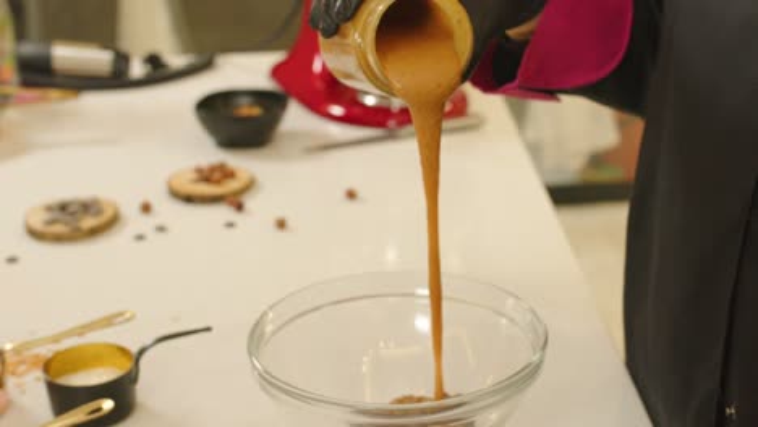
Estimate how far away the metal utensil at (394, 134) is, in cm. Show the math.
Edge pixels: (307, 151), (482, 117)
Physical size ~ 30.9 cm
Size in pixels = sqrt((482 - 307)**2 + (151 - 117)**2) = 178 px
Focal length ~ 1040 px
Distance = focal length * physical size / size in pixels = 1040 * 30.9 / 178 = 180.5 cm
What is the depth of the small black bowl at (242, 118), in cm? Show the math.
Edge pixels: (195, 107), (287, 107)
Physical size ~ 15.3 cm
Size in pixels = 287 - 195 = 92 px
Distance = focal length * physical size / size in pixels = 1040 * 15.3 / 92 = 173.0 cm
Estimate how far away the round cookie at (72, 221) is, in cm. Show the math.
Edge pixels: (24, 224), (119, 214)
Physical size ~ 13.4 cm
Size in pixels = sqrt((119 - 24)**2 + (224 - 214)**2) = 96 px
Distance = focal length * physical size / size in pixels = 1040 * 13.4 / 96 = 145.2 cm
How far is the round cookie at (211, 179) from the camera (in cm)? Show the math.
Edge pixels: (168, 190), (253, 174)
Physical size ~ 13.1 cm
Size in pixels = sqrt((253 - 168)**2 + (190 - 174)**2) = 86 px
Distance = focal length * physical size / size in pixels = 1040 * 13.1 / 86 = 158.4 cm
